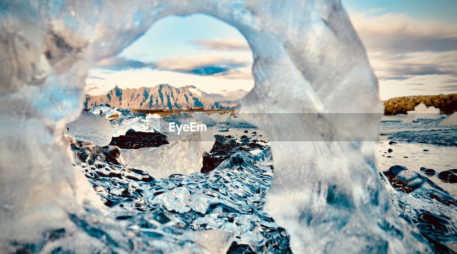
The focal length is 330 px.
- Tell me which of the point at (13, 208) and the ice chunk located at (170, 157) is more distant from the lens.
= ice chunk located at (170, 157)
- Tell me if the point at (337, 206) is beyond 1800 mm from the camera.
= no
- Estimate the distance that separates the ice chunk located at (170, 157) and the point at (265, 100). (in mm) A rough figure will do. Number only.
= 963
